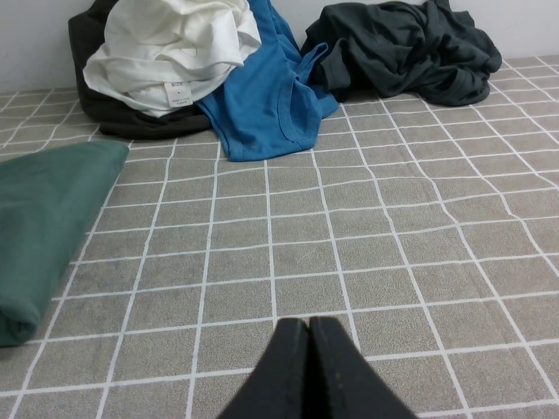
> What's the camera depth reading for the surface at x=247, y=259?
40.0 cm
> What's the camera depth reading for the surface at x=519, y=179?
47.4 cm
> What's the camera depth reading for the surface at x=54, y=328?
35.1 cm
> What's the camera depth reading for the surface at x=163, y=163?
54.3 cm
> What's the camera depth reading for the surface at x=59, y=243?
38.0 cm
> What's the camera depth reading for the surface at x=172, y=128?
57.9 cm
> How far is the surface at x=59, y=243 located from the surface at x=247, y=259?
13.4 cm
